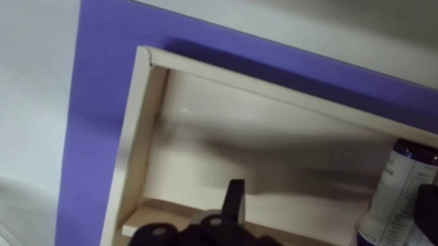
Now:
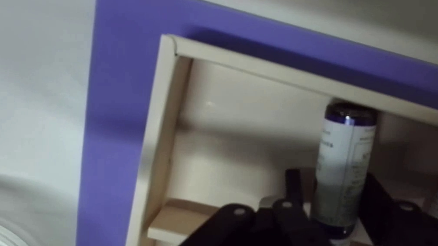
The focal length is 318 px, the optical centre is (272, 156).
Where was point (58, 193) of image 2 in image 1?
[38, 193]
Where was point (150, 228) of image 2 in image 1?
[125, 227]
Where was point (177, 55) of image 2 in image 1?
[152, 65]
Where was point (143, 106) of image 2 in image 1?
[122, 111]
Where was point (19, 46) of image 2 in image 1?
[4, 51]
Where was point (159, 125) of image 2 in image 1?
[134, 130]
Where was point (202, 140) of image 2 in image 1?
[179, 144]
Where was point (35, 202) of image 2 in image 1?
[16, 200]
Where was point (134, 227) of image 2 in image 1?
[108, 226]
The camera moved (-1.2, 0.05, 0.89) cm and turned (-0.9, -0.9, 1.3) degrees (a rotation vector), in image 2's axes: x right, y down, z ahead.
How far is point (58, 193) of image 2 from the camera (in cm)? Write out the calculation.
Same point in image 1: (38, 193)
Lens distortion: small
Corrected for the turn = (38, 193) rotated by (0.9, 0.9, -1.3) degrees = (47, 193)
Disparity in x = 47 - 58 = -11 px
Pixels from centre = 47 - 272 = -225 px
Depth = (focal length · move right - pixels from centre · move ahead) / disparity = (318 · (-1.2) - (-225) · 0.89) / (-11) = (-381.6 - (-200.25)) / (-11) = -181.35 / (-11) = 16.5 cm
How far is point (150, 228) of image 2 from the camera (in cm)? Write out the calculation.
Same point in image 1: (125, 227)
Lens distortion: small
Corrected for the turn = (125, 227) rotated by (0.9, 0.9, -1.3) degrees = (133, 225)
Disparity in x = 133 - 150 = -17 px
Pixels from centre = 133 - 272 = -139 px
Depth = (focal length · move right - pixels from centre · move ahead) / disparity = (318 · (-1.2) - (-139) · 0.89) / (-17) = (-381.6 - (-123.71)) / (-17) = -257.89 / (-17) = 15.2 cm
